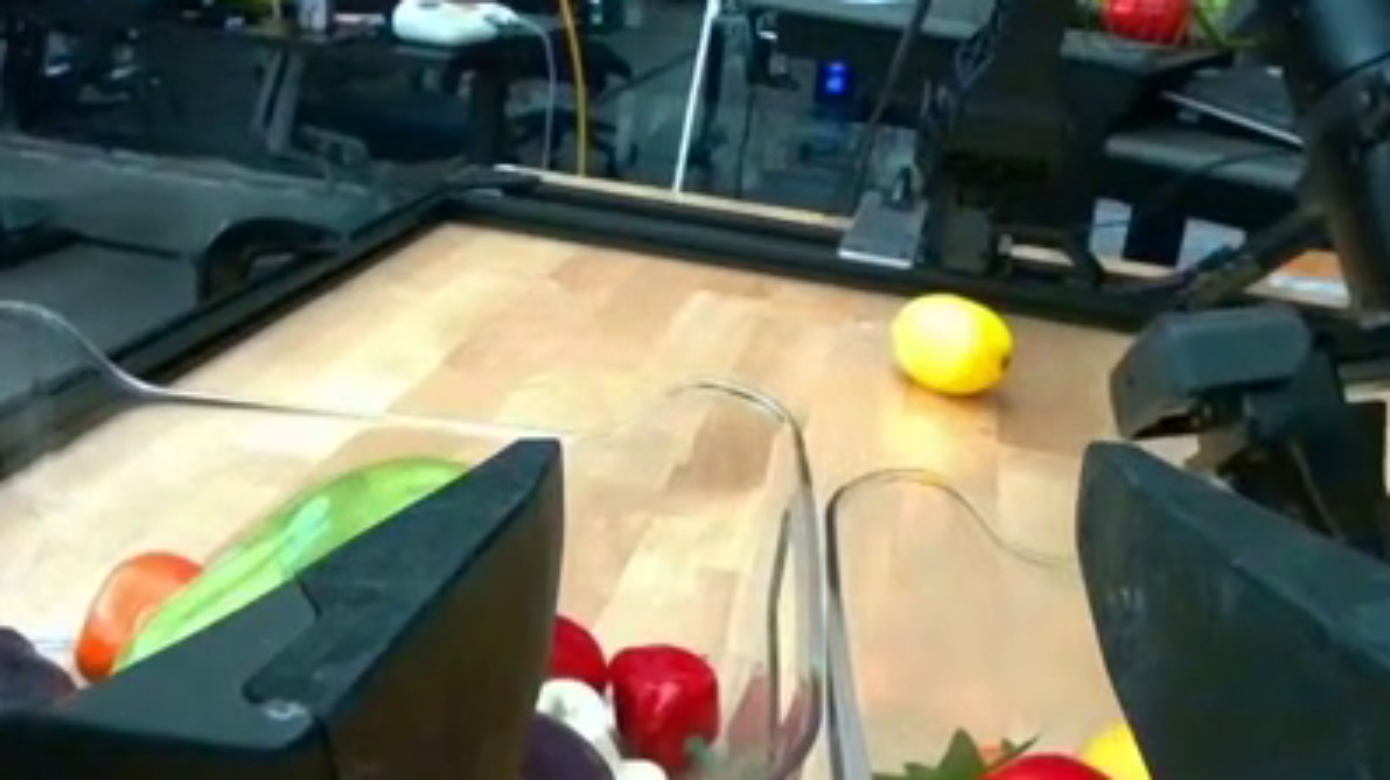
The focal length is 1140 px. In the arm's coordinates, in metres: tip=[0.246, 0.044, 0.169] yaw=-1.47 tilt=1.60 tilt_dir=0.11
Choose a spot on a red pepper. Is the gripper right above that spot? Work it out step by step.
Red pepper: pixel (663, 676)
Going straight down, the gripper lands: below the picture
Offset right in the picture ≈ -0.014 m
Offset up in the picture ≈ 0.171 m
Picture right, in the arm's axes = (cos(yaw), sin(yaw)) = (cos(-1.47), sin(-1.47)) = (0.101, -0.995)
Picture up, in the arm's axes = (-sin(yaw), cos(yaw)) = (0.995, 0.101)
Move = offset right × picture right + offset up × picture up = -0.014 × (0.101, -0.995) + 0.171 × (0.995, 0.101) = (0.169, 0.031) m
Target = tip + move = (0.246, 0.044) + (0.169, 0.031) = (0.415, 0.075) m
Length of the move = √(0.169² + 0.031²) = 0.172 m
Lined up (within 0.02 m)? 0.172 ≥ 0.02, so no
